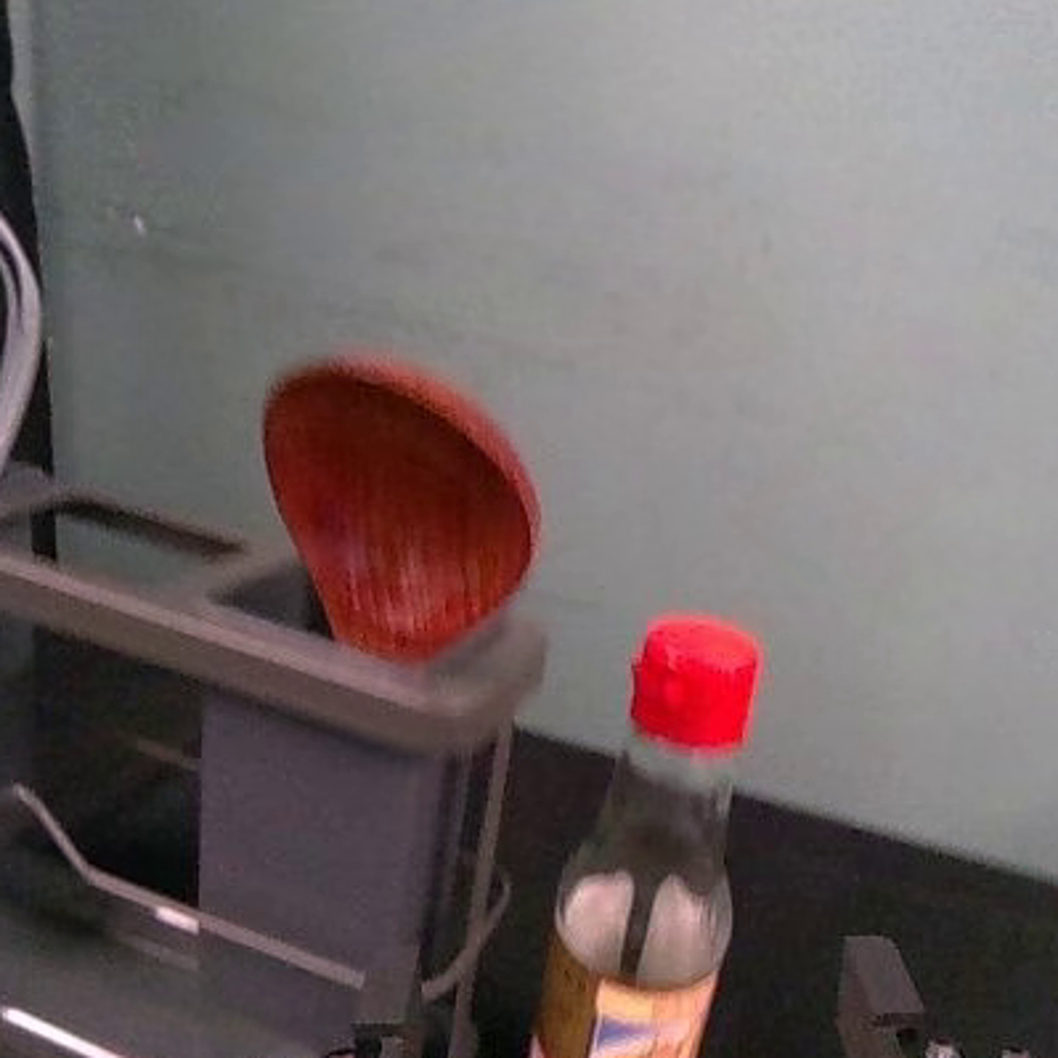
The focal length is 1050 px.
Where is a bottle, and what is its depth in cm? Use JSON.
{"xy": [629, 1016], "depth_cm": 26.3}
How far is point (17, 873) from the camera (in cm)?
35.8
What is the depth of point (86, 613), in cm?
24.5
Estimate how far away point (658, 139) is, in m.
0.711
